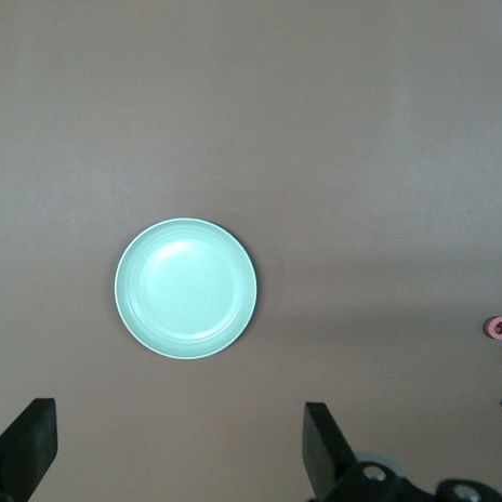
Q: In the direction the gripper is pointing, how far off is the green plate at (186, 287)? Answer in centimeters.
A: around 44.2 cm
